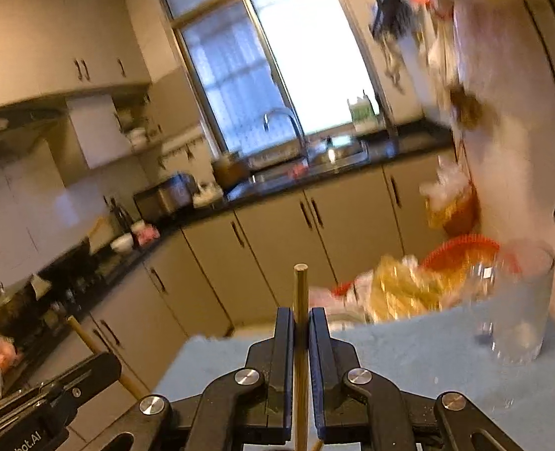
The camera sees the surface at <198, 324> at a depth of 156 cm.
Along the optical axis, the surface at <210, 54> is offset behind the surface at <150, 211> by 25 cm.
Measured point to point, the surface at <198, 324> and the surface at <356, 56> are 182 cm apart.
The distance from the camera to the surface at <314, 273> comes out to 155 cm.
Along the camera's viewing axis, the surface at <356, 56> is 162 cm out.
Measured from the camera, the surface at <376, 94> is 161 cm away.
